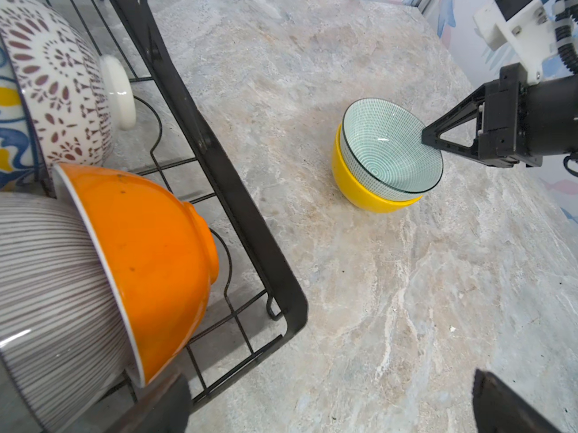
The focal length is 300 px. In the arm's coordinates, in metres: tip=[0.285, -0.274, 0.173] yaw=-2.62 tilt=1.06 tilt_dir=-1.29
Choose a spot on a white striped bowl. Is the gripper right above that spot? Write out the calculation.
White striped bowl: pixel (26, 250)
Where the gripper would land: (252, 395)
Error right in the picture ≈ -0.109 m
Error up in the picture ≈ 0.041 m
Picture right, in the arm's axes = (cos(yaw), sin(yaw)) = (cos(-2.62), sin(-2.62)) = (-0.867, -0.498)
Picture up, in the arm's axes = (-sin(yaw), cos(yaw)) = (0.498, -0.867)
Move = error right × picture right + error up × picture up = -0.109 × (-0.867, -0.498) + 0.041 × (0.498, -0.867) = (0.115, 0.019) m
New position = tip + move = (0.285, -0.274) + (0.115, 0.019) = (0.400, -0.255) m
Length of the move = √(0.115² + 0.019²) = 0.117 m
Lined up (within 0.02 m)? 0.117 ≥ 0.02, so no
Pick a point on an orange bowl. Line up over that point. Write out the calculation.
Orange bowl: pixel (152, 239)
Where the gripper would land: (252, 395)
Error right in the picture ≈ -0.070 m
Error up in the picture ≈ 0.054 m
Picture right, in the arm's axes = (cos(yaw), sin(yaw)) = (cos(-2.62), sin(-2.62)) = (-0.867, -0.498)
Picture up, in the arm's axes = (-sin(yaw), cos(yaw)) = (0.498, -0.867)
Move = error right × picture right + error up × picture up = -0.070 × (-0.867, -0.498) + 0.054 × (0.498, -0.867) = (0.088, -0.012) m
New position = tip + move = (0.285, -0.274) + (0.088, -0.012) = (0.373, -0.286) m
Length of the move = √(0.088² + (-0.012)²) = 0.089 m
Lined up already (within 0.02 m)? 0.089 ≥ 0.02, so no
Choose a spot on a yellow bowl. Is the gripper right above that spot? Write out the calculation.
Yellow bowl: pixel (370, 202)
Where the gripper would land: (252, 395)
Error right in the picture ≈ 0.088 m
Error up in the picture ≈ 0.156 m
Picture right, in the arm's axes = (cos(yaw), sin(yaw)) = (cos(-2.62), sin(-2.62)) = (-0.867, -0.498)
Picture up, in the arm's axes = (-sin(yaw), cos(yaw)) = (0.498, -0.867)
Move = error right × picture right + error up × picture up = 0.088 × (-0.867, -0.498) + 0.156 × (0.498, -0.867) = (0.001, -0.179) m
New position = tip + move = (0.285, -0.274) + (0.001, -0.179) = (0.286, -0.453) m
Length of the move = √(0.001² + (-0.179)²) = 0.179 m
Lined up (within 0.02 m)? 0.179 ≥ 0.02, so no
